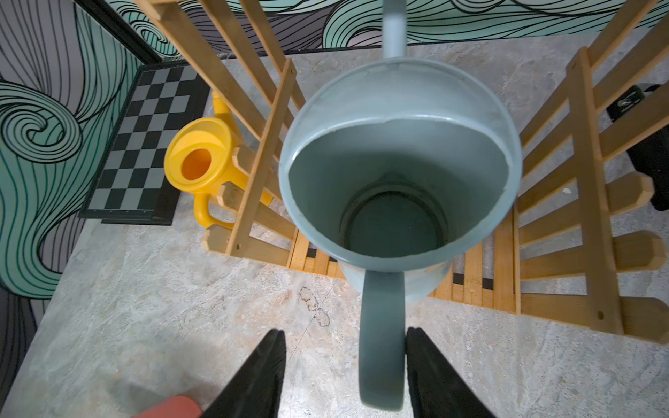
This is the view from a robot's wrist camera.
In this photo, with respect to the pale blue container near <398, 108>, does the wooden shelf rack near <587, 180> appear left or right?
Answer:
right
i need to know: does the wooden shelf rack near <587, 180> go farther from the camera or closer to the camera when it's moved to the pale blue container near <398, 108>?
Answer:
closer
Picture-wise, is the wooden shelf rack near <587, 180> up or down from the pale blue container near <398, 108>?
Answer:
down
